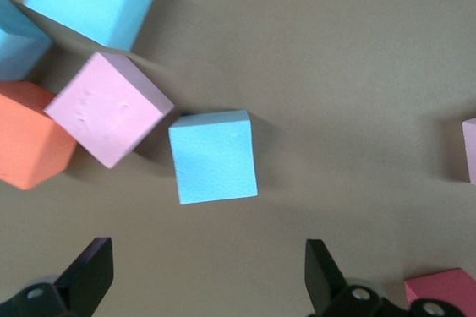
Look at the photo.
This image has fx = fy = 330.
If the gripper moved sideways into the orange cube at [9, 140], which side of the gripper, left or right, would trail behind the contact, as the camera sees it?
right
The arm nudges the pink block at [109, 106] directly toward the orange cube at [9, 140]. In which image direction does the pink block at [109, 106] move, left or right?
left
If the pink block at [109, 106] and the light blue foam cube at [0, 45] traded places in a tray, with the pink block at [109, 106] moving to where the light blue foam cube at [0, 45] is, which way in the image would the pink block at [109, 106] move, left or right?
left
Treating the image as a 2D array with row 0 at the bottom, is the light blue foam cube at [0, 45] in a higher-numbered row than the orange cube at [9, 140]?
yes
